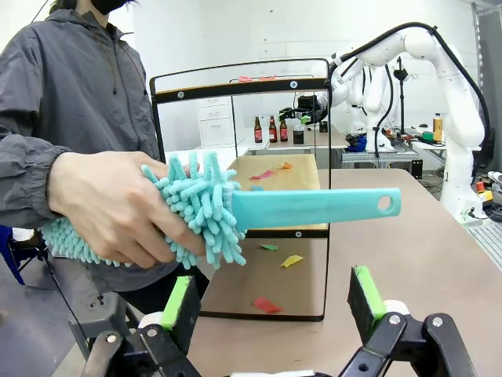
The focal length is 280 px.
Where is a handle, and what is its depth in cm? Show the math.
Pixel: (256, 210)
Opposite edges: (316, 190), (317, 223)
Span in pixels = √((317 - 316)² + (223 - 190)²) = 33 px
Physical span ≈ 2.5 cm
Depth = focal length × physical span / span in pixels = 280 × 2.5 / 33 = 21.2 cm
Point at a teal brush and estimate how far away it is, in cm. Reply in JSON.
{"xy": [216, 211], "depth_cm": 18.5}
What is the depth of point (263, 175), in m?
0.56
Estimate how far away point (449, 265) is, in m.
0.47
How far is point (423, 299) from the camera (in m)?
0.40
